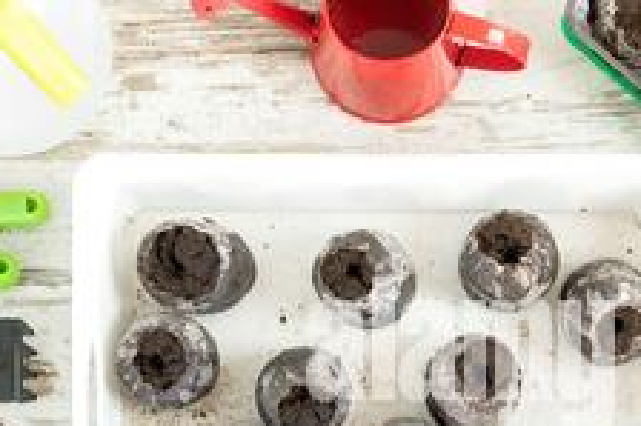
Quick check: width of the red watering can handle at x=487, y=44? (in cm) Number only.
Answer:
2.0
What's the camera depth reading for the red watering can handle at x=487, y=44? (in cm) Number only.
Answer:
103.8
